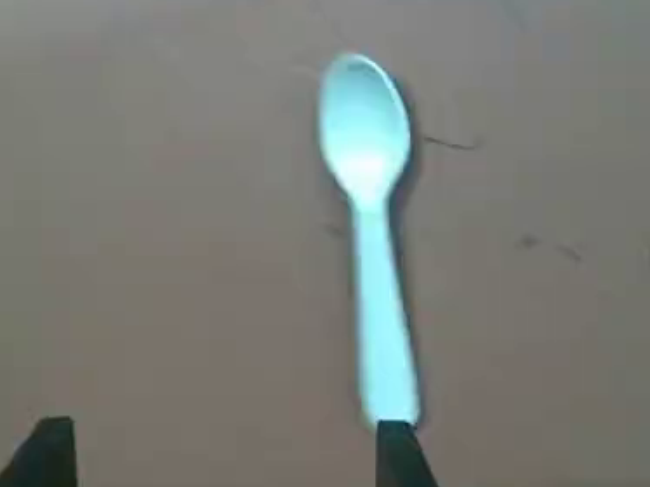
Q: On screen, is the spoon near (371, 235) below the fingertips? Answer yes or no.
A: No
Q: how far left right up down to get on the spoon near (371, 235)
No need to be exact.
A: 5 cm to the right / 3 cm up
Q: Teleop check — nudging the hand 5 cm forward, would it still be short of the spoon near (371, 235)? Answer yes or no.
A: Yes
